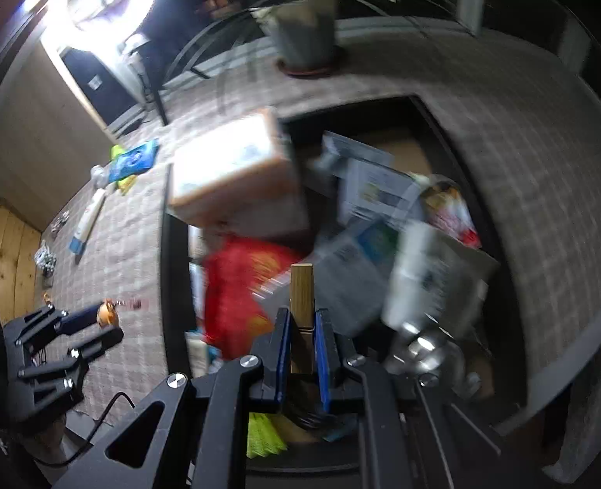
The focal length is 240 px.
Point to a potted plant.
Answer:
[306, 36]

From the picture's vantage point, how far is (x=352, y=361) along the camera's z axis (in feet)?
0.242

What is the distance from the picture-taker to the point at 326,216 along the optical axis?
0.641 ft

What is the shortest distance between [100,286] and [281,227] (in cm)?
34.3

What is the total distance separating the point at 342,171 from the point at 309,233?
0.075 meters

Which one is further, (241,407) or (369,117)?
(369,117)

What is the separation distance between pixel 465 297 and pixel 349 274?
10.0 centimetres

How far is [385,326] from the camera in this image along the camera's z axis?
0.502ft

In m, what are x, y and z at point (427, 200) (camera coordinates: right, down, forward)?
(0.121, -0.043, 0.204)

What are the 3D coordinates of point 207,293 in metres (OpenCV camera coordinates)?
(-0.072, 0.037, 0.174)

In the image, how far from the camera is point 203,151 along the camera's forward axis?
0.197 m

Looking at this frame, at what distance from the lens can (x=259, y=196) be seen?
20.2 centimetres

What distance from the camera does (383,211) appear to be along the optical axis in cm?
17.3

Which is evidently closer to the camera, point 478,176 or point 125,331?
point 478,176

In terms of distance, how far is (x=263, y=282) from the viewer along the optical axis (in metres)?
0.165

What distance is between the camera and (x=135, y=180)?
0.343m

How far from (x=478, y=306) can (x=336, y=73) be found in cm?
38.0

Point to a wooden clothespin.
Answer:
(302, 297)

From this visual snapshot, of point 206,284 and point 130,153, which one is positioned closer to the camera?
point 206,284

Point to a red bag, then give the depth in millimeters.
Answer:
[232, 289], 166 millimeters
